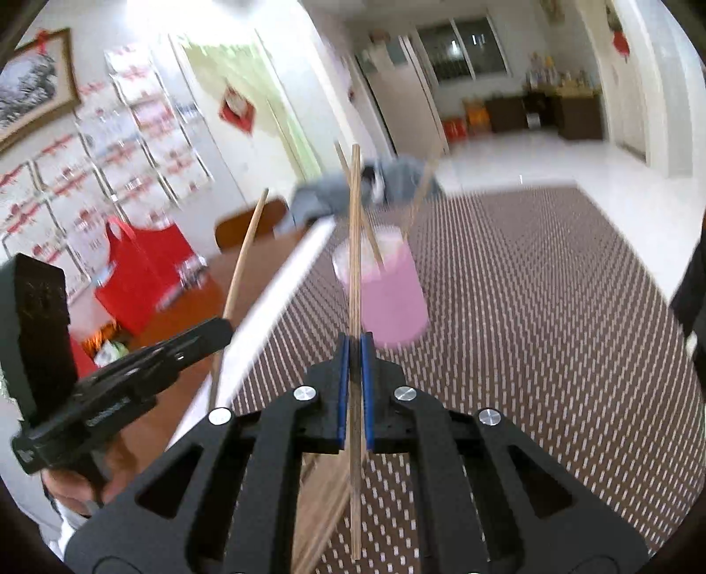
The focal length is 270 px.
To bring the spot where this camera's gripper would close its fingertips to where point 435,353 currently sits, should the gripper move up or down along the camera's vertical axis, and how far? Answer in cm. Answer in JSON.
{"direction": "down", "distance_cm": 4.3}

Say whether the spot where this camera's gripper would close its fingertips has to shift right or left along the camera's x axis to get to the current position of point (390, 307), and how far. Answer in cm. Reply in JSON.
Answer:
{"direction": "right", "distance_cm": 3.4}

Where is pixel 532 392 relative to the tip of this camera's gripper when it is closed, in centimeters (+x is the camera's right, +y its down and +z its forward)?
(15.4, 6.4, 5.2)

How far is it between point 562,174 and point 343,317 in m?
2.562

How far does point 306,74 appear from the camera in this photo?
63.97 inches

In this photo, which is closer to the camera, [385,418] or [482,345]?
[385,418]

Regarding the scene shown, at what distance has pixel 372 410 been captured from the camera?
0.078 meters

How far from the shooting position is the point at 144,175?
836 millimetres

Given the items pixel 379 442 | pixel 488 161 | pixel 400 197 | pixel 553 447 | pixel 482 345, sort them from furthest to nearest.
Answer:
pixel 488 161 → pixel 400 197 → pixel 482 345 → pixel 553 447 → pixel 379 442

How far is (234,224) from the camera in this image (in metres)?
0.986

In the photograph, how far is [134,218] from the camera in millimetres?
804

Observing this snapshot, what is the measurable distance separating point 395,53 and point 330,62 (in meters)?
1.195

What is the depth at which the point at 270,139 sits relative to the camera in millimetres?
1742

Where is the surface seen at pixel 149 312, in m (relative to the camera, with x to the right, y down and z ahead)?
(-0.654, 0.121, 0.701)

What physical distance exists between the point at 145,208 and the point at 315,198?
738 millimetres

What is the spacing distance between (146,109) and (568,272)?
59.14 inches

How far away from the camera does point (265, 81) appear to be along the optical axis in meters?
1.544

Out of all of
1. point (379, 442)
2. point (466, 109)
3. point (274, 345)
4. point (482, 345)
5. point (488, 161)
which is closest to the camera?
point (379, 442)

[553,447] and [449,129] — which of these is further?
[449,129]

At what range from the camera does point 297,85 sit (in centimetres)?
170.1

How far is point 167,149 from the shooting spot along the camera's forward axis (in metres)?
0.929

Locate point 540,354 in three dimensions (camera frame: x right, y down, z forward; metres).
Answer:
(0.177, 0.075, 0.204)

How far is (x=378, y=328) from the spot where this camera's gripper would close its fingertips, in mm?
137

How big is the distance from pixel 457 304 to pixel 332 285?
0.202 m

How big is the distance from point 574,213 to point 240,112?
6.088ft

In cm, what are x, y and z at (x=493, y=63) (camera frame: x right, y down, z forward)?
(202.2, -303.4, 261.4)

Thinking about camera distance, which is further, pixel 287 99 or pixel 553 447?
pixel 287 99
